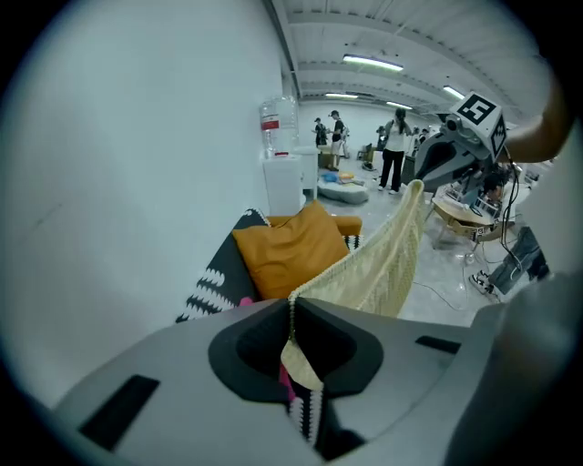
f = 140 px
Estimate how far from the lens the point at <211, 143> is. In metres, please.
approximately 0.463 m

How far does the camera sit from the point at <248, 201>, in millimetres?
approximately 803 mm

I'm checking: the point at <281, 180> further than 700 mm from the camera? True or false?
true

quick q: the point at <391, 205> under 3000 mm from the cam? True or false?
true

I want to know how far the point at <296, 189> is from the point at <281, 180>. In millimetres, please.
approximately 141 mm

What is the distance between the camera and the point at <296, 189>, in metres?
approximately 1.102 m

